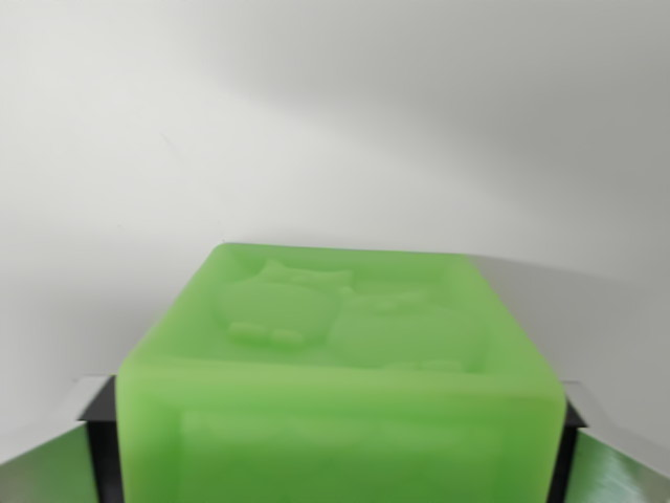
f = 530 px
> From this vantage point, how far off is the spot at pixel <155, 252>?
10.9cm
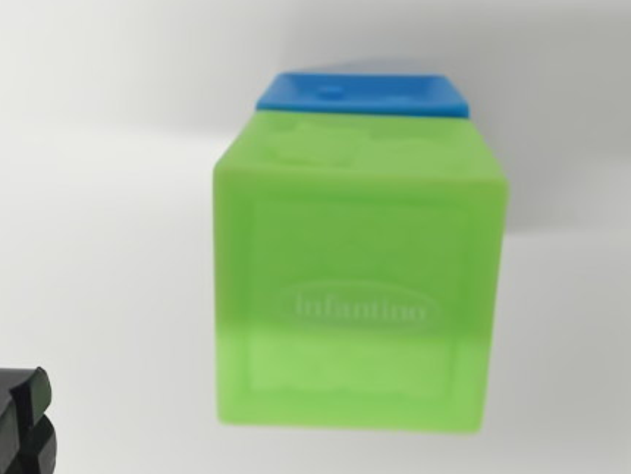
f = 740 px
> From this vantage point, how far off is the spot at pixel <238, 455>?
28.1cm
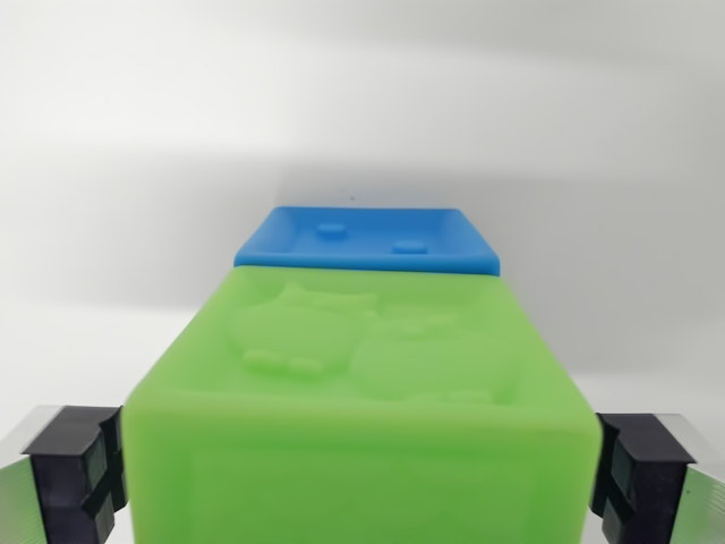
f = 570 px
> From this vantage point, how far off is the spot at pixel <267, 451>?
6.8cm
